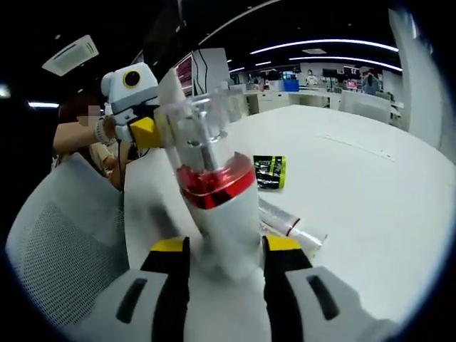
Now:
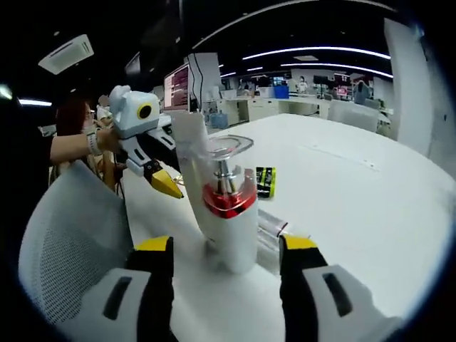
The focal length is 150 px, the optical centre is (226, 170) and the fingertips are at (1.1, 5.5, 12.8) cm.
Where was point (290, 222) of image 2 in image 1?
[303, 217]
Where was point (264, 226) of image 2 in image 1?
[270, 222]
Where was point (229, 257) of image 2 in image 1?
[223, 258]
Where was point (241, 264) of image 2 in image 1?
[240, 269]
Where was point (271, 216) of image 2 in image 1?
[281, 211]
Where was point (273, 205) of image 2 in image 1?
[283, 198]
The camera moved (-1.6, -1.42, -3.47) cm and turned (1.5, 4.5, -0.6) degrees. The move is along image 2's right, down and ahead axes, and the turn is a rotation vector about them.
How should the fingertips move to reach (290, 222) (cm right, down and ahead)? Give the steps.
Match in image 1: (303, 217)
Lens distortion: too large to triangulate
Depth by eye ≈ 22.3 cm
Right of the camera ≈ 10.7 cm
Down from the camera ≈ 8.6 cm
From the fingertips = (right, down, depth) - fingertips = (10.7, 8.6, 22.3) - (1.1, 5.5, 12.8) = (9.6, 3.1, 9.5) cm
If I closed now, would that point be between the fingertips? no
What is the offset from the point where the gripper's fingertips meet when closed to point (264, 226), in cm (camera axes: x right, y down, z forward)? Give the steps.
Match in image 1: (270, 222)
Lens distortion: small
Corrected for the turn = (270, 222) rotated by (-1.5, -4.5, 0.6) degrees = (257, 226)
Parallax in x = 257 - 264 = -7 px, too small to triangulate
Depth by eye ≈ 19.6 cm
Right of the camera ≈ 5.4 cm
Down from the camera ≈ 7.8 cm
From the fingertips = (right, down, depth) - fingertips = (5.4, 7.8, 19.6) - (1.1, 5.5, 12.8) = (4.3, 2.3, 6.8) cm
If I closed now, would that point be between the fingertips? no
